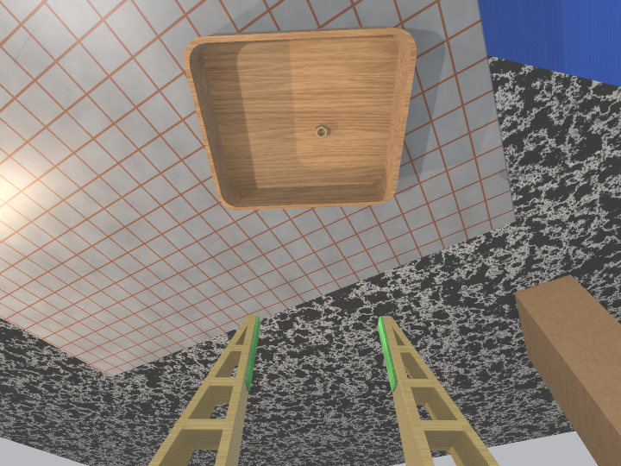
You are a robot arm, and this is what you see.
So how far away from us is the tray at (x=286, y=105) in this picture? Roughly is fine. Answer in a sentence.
Measured from the camera, the tray is 13 inches away.
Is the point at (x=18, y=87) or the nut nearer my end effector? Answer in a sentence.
Between the nut and the point at (x=18, y=87), the end-of-arm tool is nearest to the nut.
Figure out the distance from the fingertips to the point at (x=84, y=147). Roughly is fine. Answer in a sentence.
The gap from the gripper tips to the point at (x=84, y=147) is around 16 inches.
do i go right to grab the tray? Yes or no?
No.
